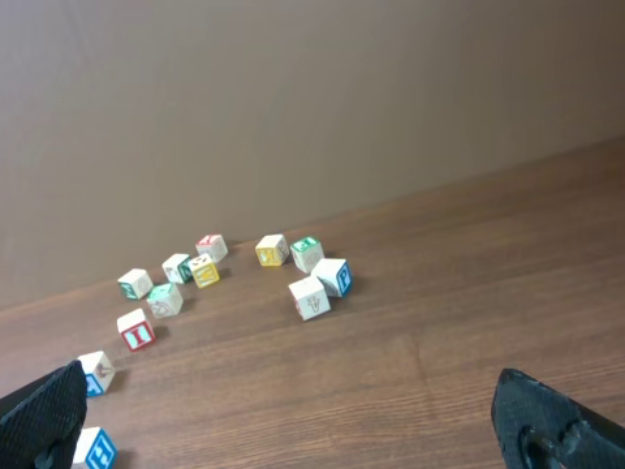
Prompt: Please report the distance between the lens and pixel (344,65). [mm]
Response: 553 millimeters

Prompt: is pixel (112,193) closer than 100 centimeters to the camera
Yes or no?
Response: yes

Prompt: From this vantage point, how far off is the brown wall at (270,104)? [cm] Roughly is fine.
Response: 57 centimeters

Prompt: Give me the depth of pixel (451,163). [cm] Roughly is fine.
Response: 62 centimeters

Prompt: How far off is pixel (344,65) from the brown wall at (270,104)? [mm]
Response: 109 millimeters

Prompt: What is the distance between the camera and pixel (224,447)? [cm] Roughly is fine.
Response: 32 centimeters

